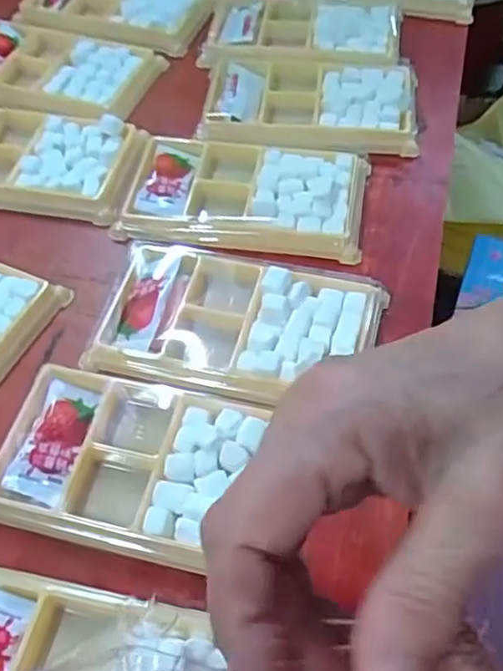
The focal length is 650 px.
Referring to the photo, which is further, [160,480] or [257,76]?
[257,76]

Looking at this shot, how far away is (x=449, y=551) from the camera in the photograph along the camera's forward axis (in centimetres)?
14.2

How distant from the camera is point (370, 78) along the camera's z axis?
425 millimetres

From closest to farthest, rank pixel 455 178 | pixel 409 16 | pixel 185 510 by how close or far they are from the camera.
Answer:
pixel 185 510, pixel 409 16, pixel 455 178

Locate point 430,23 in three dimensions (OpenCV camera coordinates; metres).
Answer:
(0.134, -0.232, 0.494)

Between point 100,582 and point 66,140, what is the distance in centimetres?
26.8

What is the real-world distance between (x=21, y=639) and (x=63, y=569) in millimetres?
30

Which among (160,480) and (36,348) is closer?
(160,480)

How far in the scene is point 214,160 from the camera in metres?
0.388

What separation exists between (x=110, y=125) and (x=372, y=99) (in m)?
0.163

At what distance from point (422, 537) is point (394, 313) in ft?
0.647

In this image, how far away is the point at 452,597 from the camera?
13.9 cm

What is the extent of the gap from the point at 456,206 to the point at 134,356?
2.107ft

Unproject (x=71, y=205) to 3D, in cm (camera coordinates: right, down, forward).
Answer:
(-10.2, -7.4, 37.3)

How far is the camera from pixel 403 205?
373mm

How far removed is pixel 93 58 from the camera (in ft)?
1.449

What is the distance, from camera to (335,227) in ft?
1.160

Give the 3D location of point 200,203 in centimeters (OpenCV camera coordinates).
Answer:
(-2.9, -7.6, 37.6)

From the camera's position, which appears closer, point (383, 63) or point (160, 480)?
point (160, 480)

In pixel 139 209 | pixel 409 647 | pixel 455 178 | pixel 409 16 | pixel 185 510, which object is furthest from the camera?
pixel 455 178

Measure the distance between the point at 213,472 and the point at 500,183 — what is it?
744mm

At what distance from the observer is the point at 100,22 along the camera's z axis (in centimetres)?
47.5

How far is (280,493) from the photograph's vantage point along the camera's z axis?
0.143 meters
